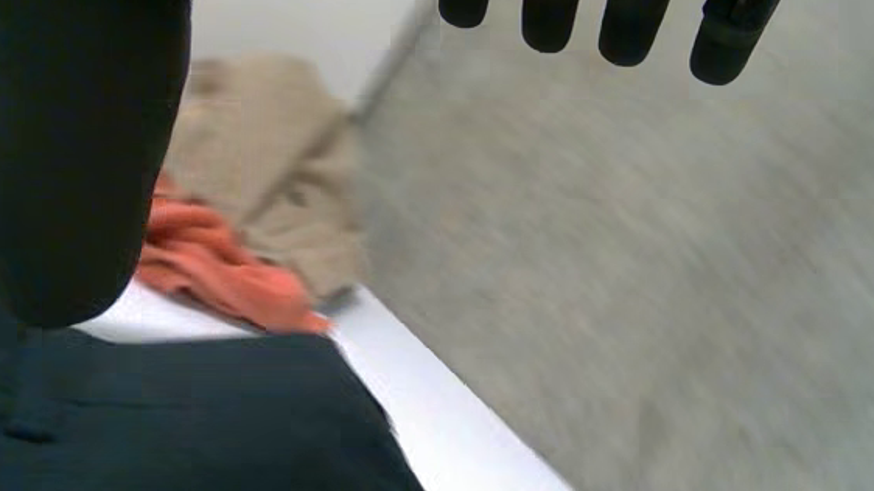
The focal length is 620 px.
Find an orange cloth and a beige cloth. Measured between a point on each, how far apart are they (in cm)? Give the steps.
Orange cloth: pixel (215, 266), depth ≈ 47.2 cm
Beige cloth: pixel (262, 165), depth ≈ 62.3 cm
Gap in the image plane ≈ 10.4 cm
Depth gap = 62.3 - 47.2 = 15.1 cm
Straight-line distance = sqrt(gap in the image plane^2 + depth gap^2) = sqrt(10.4^2 + 15.1^2) = 18.3 cm
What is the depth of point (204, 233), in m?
0.505
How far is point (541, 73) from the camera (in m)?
0.769
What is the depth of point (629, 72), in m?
0.701
